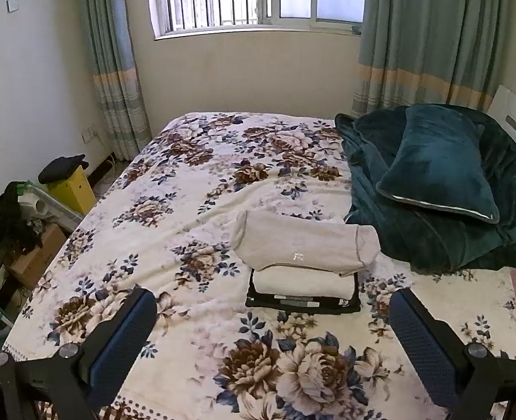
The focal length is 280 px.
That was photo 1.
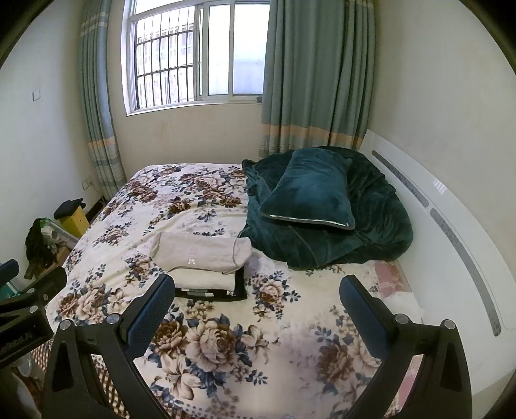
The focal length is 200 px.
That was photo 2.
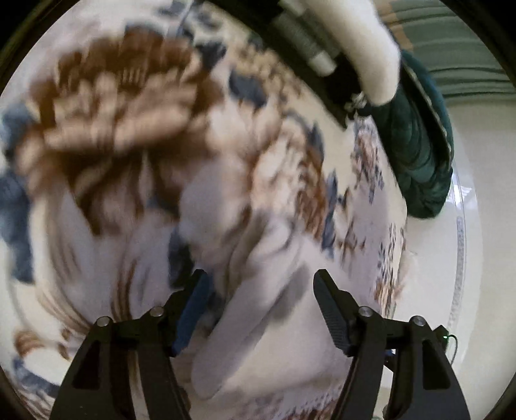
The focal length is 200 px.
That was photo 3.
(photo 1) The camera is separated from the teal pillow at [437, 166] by seventy-five centimetres.
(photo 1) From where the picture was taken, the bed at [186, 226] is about ninety-five centimetres away.
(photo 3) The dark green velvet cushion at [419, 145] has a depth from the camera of forty centimetres.
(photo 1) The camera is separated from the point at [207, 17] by one hundred sixty-four centimetres.
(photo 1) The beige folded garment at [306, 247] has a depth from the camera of sixty-seven centimetres.
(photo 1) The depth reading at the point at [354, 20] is one hundred thirty-nine centimetres.
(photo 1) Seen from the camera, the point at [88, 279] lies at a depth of seventy-nine centimetres.
